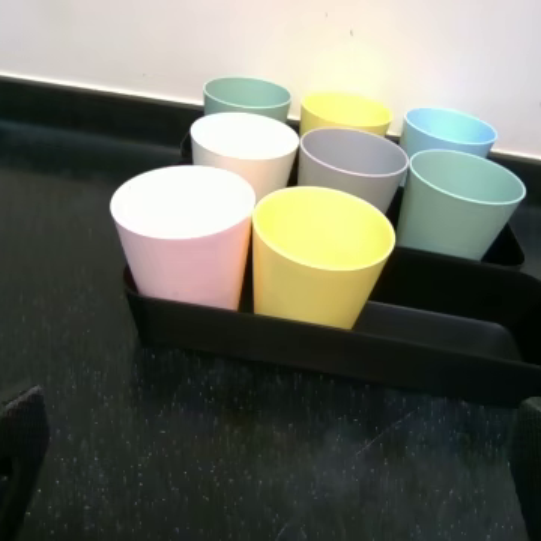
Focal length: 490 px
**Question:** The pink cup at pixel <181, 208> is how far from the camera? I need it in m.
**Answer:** 0.290

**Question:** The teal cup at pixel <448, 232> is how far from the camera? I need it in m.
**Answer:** 0.311

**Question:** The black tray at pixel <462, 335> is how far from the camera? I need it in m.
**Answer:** 0.326

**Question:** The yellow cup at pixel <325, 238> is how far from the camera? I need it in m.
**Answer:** 0.299

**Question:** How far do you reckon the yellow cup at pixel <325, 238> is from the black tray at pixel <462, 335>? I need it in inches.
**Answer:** 4.7

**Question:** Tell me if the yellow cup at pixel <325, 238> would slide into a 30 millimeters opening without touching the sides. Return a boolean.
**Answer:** False

